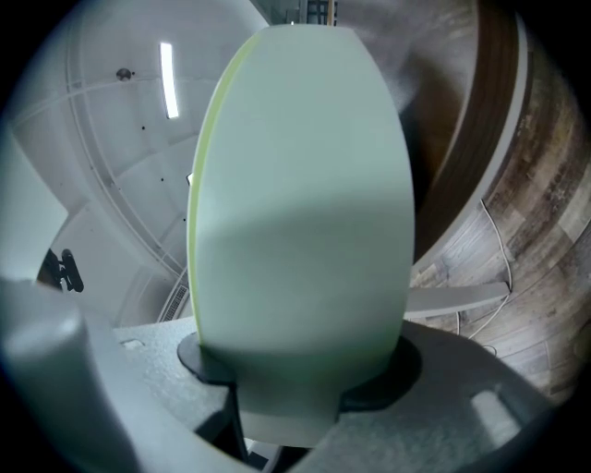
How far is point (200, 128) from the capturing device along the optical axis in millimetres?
2636

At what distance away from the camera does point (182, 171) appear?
2.488 meters
